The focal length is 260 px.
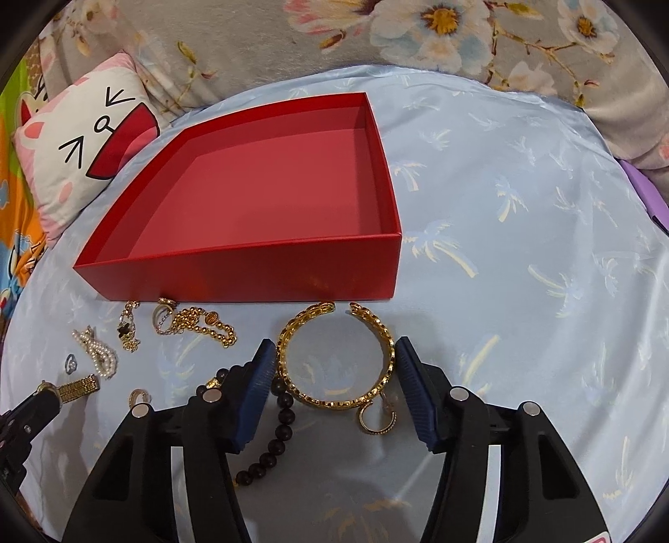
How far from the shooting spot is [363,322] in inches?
5.40

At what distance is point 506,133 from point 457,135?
74 millimetres

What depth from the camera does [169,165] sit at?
24.7 cm

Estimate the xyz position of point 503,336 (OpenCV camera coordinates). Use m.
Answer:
(0.093, 0.031, 0.120)

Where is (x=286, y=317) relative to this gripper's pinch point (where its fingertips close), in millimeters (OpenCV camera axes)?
(-29, -16, 14)

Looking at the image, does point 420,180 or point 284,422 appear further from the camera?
point 420,180

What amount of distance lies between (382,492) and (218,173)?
31.2 cm

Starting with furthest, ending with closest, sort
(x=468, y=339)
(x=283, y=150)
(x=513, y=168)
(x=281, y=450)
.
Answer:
(x=283, y=150)
(x=513, y=168)
(x=468, y=339)
(x=281, y=450)

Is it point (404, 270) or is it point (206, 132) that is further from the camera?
point (206, 132)

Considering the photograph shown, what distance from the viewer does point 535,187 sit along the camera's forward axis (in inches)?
7.35

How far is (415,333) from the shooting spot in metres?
0.13

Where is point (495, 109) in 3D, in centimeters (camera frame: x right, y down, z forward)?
(23.7, -25.5, 26.7)

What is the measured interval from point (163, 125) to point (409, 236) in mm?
563

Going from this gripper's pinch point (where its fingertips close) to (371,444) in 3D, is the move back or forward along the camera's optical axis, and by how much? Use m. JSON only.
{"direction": "back", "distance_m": 0.029}

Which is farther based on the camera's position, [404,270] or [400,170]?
[400,170]

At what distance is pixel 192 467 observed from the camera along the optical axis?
4.4cm

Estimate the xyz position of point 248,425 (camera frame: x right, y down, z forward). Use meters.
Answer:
(-0.029, 0.048, 0.073)

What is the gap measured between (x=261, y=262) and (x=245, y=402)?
2.52 inches

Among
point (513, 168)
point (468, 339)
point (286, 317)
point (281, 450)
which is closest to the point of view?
point (281, 450)

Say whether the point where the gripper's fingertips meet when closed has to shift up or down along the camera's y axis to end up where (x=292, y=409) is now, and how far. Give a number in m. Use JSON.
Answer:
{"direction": "down", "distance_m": 0.025}

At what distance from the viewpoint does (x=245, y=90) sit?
405 mm

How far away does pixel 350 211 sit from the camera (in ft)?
0.61

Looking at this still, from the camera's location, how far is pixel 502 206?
176 mm

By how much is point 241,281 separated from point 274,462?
0.09m

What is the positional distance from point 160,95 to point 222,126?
14.97 inches

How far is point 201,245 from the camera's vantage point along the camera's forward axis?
18.6 centimetres

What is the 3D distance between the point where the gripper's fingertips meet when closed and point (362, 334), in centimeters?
1.6
